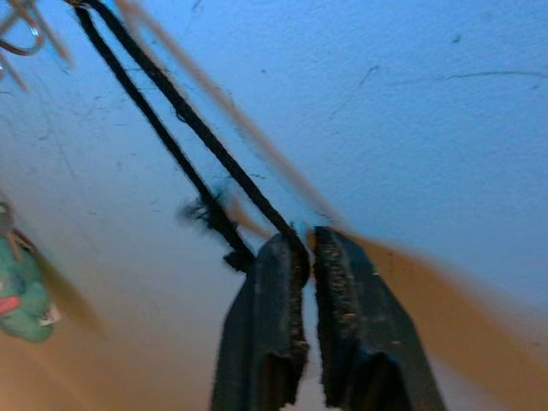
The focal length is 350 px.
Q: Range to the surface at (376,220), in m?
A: 0.100 meters
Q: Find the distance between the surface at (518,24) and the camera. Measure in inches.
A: 2.5 inches
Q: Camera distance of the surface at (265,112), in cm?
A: 9.9 centimeters
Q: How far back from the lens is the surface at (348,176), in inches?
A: 3.8 inches
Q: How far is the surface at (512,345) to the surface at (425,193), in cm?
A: 5.5 centimeters
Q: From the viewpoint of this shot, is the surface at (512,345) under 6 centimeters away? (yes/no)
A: no
